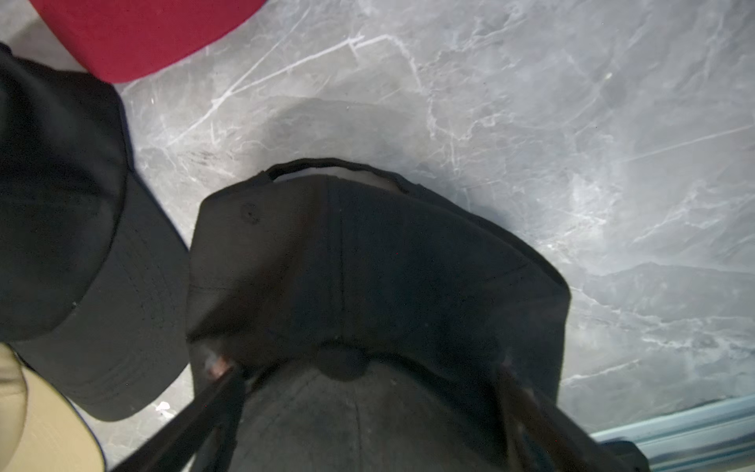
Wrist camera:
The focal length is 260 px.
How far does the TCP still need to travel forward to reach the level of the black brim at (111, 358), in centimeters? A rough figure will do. 7
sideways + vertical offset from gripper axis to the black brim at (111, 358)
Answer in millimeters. left: 197 and down: 82
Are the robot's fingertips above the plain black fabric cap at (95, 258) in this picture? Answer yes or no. No.
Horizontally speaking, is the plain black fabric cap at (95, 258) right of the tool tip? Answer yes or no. No.
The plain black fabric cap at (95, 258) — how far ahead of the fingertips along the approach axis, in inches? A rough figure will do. 3
